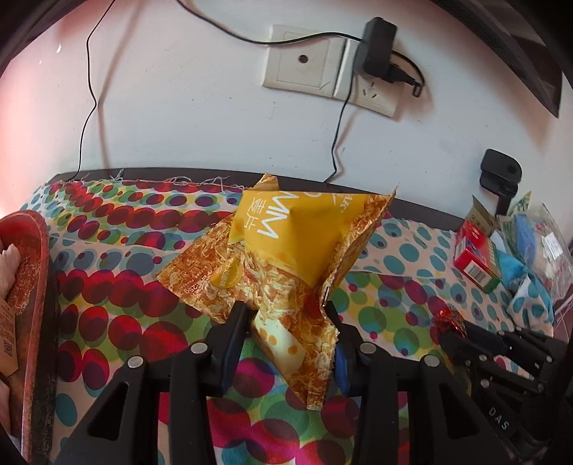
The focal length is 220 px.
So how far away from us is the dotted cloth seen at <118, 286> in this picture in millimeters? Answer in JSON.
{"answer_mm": 134}

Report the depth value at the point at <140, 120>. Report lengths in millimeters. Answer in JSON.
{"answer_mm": 222}

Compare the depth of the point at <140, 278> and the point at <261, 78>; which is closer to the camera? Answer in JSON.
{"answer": "point at <140, 278>"}

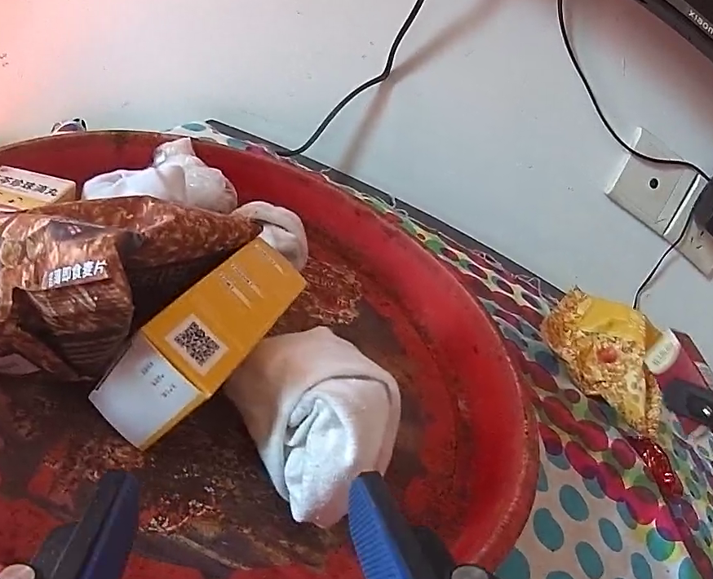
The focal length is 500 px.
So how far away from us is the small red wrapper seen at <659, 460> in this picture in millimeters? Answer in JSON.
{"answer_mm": 317}

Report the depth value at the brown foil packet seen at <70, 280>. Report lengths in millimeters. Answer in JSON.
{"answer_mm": 119}

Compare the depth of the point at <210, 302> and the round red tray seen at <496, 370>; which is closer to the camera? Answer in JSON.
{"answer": "point at <210, 302>"}

